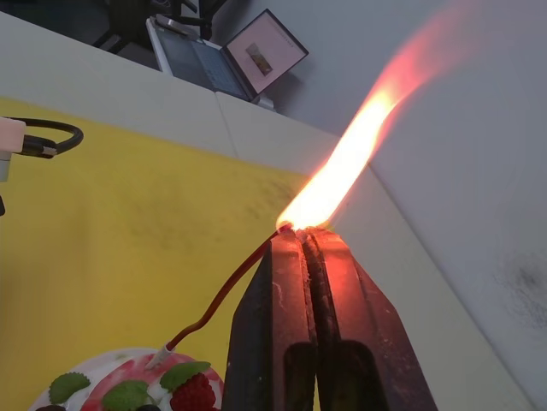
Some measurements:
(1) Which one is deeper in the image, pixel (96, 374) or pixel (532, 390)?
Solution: pixel (532, 390)
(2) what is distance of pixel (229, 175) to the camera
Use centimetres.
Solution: 44.0 cm
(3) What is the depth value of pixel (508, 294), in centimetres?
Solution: 54.1 cm
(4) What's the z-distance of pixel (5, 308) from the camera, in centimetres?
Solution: 20.6 cm
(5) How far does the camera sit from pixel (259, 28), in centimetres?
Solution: 117.5 cm
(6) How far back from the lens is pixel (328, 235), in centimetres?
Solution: 8.6 cm
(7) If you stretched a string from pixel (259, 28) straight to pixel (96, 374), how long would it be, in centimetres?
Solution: 121.7 cm
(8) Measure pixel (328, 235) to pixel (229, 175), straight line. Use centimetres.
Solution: 36.4 cm
